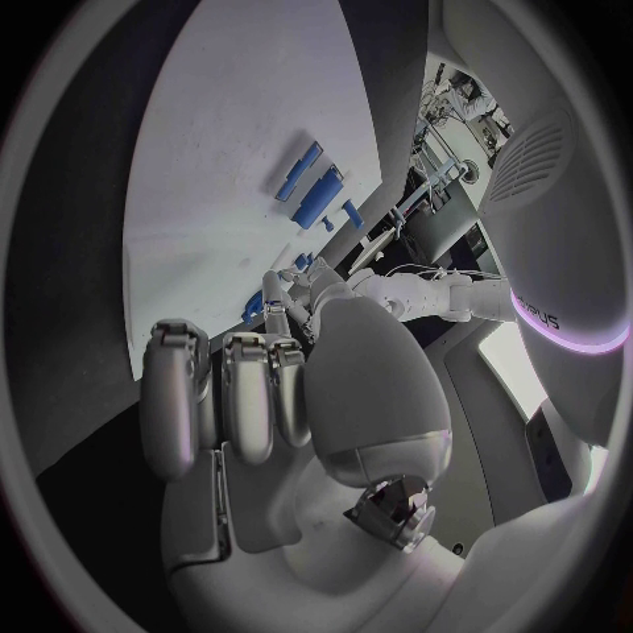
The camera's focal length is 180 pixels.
1. I want to know how far pixel (425, 238) is from the camera. In feet, please.
Measured from the camera, pixel (425, 238) is 4.4 feet away.
2. Pixel (211, 189) is how far from the camera? In feet, please.
The depth of pixel (211, 189) is 0.3 feet.
3. Taking pixel (274, 173) as the reference, how far behind it is pixel (422, 240) in depth? In feet, please.
Depth-wise, pixel (422, 240) exceeds pixel (274, 173) by 4.0 feet.
4. What is the depth value of pixel (463, 330)? In feet, please.
The estimated depth of pixel (463, 330) from the camera is 7.4 feet.
